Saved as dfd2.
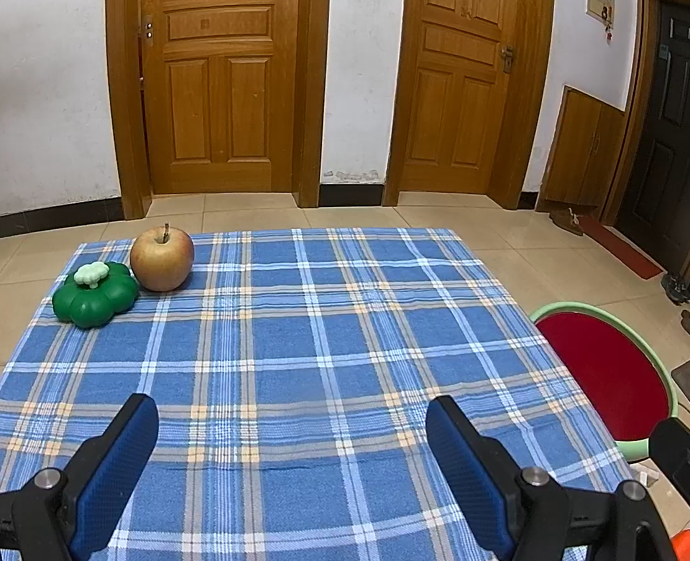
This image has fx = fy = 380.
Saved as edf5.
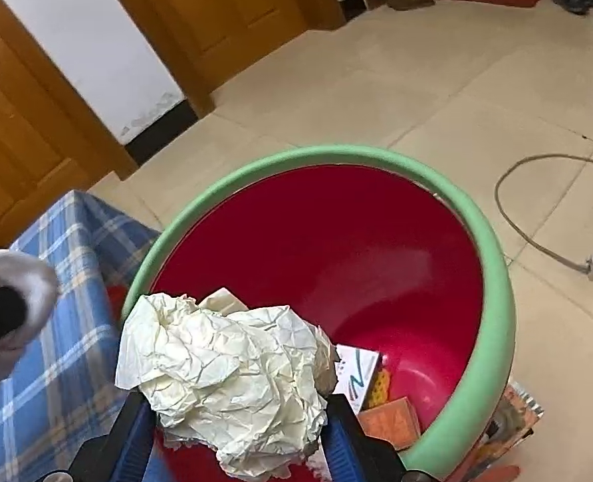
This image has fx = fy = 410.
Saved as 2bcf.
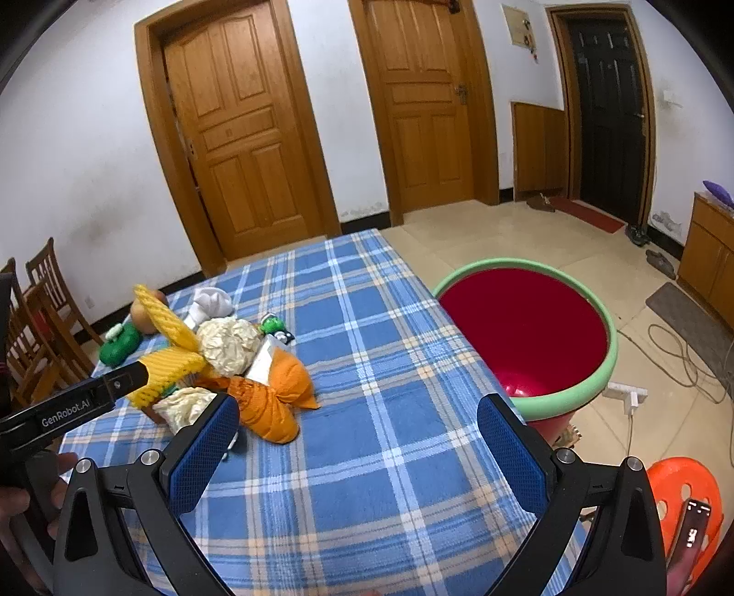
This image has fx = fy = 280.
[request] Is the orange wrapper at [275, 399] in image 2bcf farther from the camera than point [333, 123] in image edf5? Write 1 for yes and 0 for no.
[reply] 0
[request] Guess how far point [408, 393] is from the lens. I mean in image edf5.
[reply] around 37.9 cm
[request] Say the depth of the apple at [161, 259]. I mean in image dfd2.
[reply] around 34.2 cm
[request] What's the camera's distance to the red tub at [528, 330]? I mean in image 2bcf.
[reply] around 39.1 cm
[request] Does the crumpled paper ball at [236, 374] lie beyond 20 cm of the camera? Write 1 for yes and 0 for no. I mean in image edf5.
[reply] 0
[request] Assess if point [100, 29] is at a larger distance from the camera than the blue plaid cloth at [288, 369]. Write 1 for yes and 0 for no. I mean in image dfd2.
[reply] 1
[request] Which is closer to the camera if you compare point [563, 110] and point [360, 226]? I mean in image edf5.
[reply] point [360, 226]
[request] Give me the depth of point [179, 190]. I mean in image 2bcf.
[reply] around 135.2 cm
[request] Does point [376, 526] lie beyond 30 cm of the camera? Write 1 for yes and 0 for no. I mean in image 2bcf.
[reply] 0
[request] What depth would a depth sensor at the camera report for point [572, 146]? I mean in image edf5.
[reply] around 88.8 cm
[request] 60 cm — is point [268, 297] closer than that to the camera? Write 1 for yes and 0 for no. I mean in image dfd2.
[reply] 1
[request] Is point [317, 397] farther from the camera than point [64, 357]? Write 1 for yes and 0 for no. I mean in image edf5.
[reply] 0
